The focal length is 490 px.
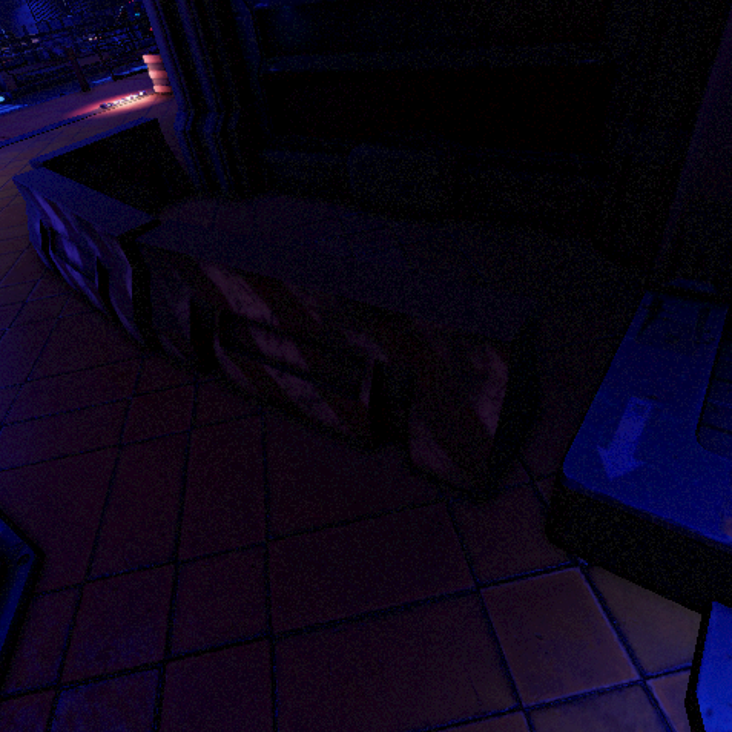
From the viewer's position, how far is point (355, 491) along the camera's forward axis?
8.20ft

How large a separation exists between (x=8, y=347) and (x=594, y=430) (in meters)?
4.36

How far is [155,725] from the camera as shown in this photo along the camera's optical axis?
1.80 meters

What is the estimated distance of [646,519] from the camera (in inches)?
69.5

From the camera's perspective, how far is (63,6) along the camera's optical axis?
34301 mm

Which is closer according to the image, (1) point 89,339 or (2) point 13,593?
(2) point 13,593

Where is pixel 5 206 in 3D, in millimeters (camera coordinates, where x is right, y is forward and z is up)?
(-5124, 6828, 2257)

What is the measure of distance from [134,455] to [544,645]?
235cm

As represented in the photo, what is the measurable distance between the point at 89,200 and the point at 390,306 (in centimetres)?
298

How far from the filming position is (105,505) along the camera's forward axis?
261 centimetres

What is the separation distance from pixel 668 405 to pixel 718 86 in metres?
1.34

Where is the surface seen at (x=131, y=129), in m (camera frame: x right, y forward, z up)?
(-2.68, 5.53, 2.68)

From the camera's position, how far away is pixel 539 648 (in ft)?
6.13

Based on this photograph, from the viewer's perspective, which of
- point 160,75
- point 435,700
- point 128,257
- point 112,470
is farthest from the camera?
point 160,75

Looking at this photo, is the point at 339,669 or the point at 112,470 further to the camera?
the point at 112,470

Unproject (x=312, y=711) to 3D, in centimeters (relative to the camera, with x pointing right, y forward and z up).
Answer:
(-20, 178, -128)

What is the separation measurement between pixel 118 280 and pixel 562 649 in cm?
348

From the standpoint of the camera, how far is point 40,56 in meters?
27.4

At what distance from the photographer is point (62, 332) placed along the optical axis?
4.04 m

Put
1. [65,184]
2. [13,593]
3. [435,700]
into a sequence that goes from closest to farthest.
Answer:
[435,700] → [13,593] → [65,184]

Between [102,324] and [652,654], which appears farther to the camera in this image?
[102,324]

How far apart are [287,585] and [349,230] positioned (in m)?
3.51

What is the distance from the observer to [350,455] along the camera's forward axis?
268 centimetres
